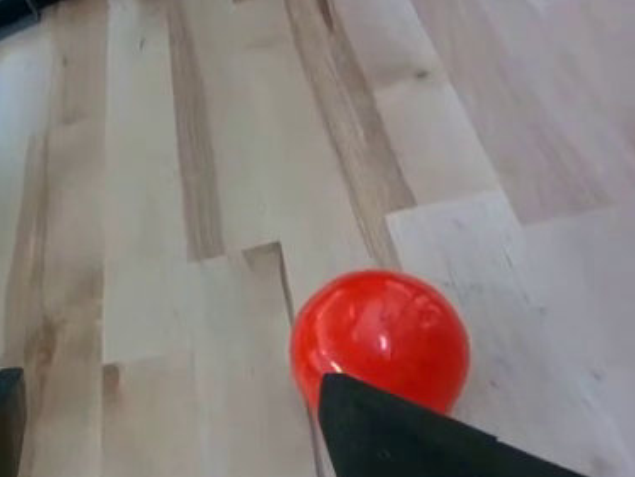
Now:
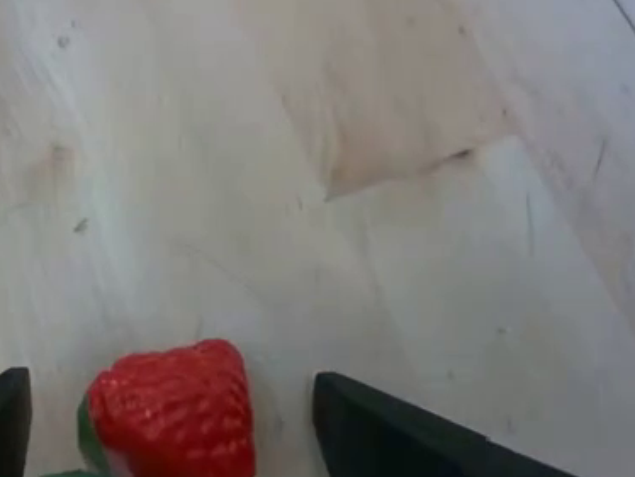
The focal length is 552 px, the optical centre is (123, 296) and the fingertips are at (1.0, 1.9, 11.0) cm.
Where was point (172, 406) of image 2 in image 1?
out of view
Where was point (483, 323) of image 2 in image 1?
out of view
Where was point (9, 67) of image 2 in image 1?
[546, 383]
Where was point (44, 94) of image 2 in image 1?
[582, 413]
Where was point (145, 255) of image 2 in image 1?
out of view
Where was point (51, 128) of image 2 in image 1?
[593, 444]
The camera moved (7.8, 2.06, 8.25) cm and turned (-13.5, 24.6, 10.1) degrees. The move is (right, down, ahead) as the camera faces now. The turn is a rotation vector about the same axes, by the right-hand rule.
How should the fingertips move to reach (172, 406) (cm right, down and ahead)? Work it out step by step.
Match in image 1: out of view, so can't triangulate
Depth ~ 8.7 cm
Right of the camera = (x - centre x) * depth / focal length = (172 - 123) * 8.7 / 552 = 0.8 cm
Down from the camera = (y - centre y) * depth / focal length = (406 - 296) * 8.7 / 552 = 1.7 cm
Offset = (right, down, depth) - fingertips = (0.8, 1.7, 8.7) - (1.0, 1.9, 11.0) = (-0.2, -0.2, -2.3) cm
Between the fingers? yes
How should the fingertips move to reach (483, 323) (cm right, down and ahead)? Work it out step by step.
Match in image 1: out of view, so can't triangulate
Depth ~ 11.0 cm
Right of the camera = (x - centre x) * depth / focal length = (483 - 123) * 11.0 / 552 = 7.2 cm
Down from the camera = (y - centre y) * depth / focal length = (323 - 296) * 11.0 / 552 = 0.5 cm
Offset = (right, down, depth) - fingertips = (7.2, 0.5, 11.0) - (1.0, 1.9, 11.0) = (6.2, -1.4, 0.0) cm
Between the fingers? no
